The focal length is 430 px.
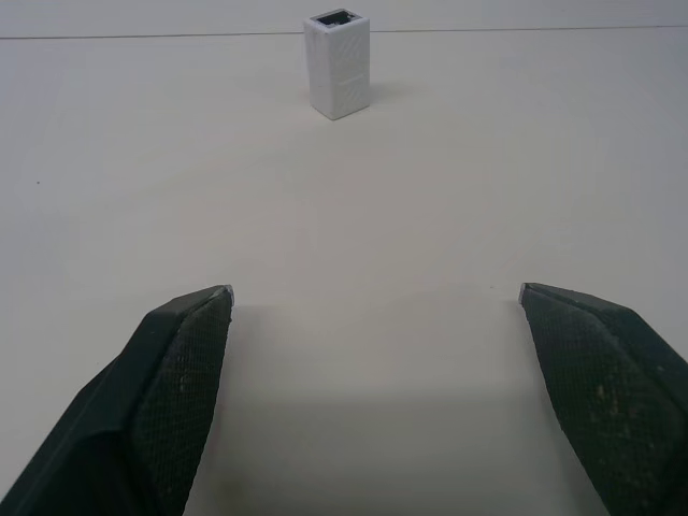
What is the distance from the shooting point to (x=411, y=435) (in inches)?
3.47

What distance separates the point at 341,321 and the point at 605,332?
57 mm

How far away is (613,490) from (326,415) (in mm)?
53

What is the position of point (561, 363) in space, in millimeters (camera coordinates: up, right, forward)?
(-20, 42, 81)

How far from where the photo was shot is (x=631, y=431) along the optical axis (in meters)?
0.063

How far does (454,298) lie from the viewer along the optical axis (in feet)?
0.358

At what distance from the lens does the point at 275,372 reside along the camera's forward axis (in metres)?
0.097

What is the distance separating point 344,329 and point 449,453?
36mm

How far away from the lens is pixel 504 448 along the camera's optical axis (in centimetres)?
8.6

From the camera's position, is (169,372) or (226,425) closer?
(169,372)

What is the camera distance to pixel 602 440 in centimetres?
6.9

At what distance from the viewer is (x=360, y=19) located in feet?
0.498

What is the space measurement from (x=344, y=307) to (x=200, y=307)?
0.129ft

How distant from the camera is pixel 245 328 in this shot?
10.4 cm

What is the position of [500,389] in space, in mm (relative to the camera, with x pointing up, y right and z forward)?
(-29, 35, 94)

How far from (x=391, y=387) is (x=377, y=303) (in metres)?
0.022

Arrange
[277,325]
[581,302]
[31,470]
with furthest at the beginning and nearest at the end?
[277,325] > [581,302] > [31,470]

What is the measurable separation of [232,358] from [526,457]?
0.219 feet

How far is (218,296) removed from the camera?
8.8 centimetres

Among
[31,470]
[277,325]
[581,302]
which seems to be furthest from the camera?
[277,325]

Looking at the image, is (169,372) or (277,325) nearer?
(169,372)

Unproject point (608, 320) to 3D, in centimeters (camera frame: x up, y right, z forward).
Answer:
(-1.0, 4.5, 7.1)
